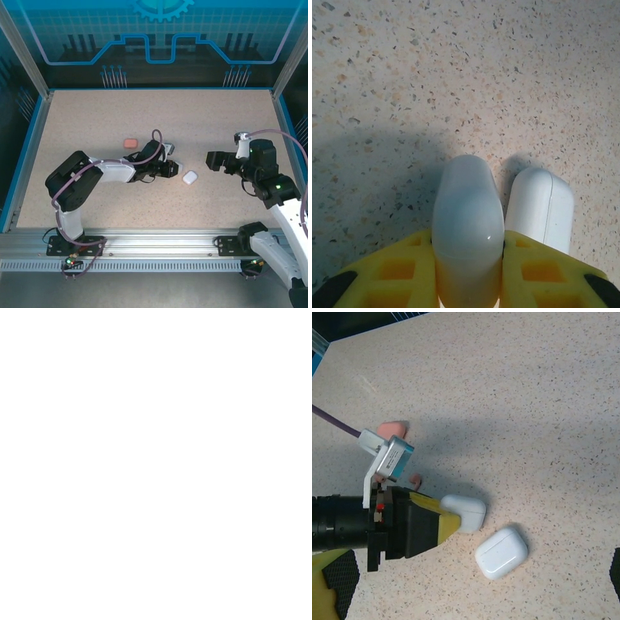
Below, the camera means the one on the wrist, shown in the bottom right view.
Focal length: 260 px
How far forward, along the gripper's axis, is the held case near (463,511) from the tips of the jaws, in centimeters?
Around 19.2 cm to go.

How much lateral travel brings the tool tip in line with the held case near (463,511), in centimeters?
Looks like 2.2 cm to the left.

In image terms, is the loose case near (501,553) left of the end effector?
no

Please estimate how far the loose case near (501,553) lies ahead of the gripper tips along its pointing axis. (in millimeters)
The loose case near (501,553) is 152 mm ahead.

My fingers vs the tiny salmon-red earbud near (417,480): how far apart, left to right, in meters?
Looks like 0.101 m to the left.

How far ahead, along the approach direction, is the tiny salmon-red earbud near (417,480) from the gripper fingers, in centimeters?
Approximately 29.0 cm.

